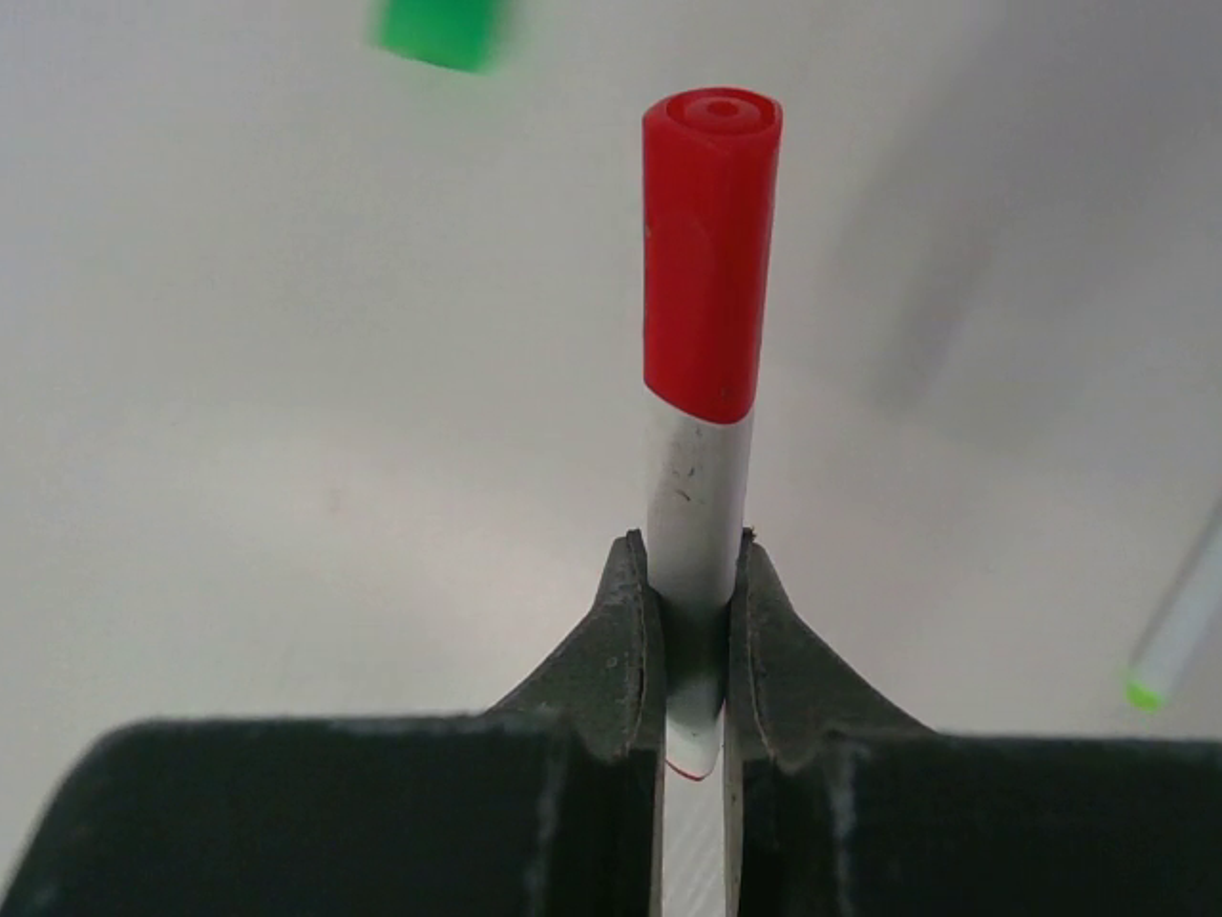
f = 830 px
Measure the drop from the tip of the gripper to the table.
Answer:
5.8 cm.
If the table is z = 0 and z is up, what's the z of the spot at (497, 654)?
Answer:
0.0 cm.
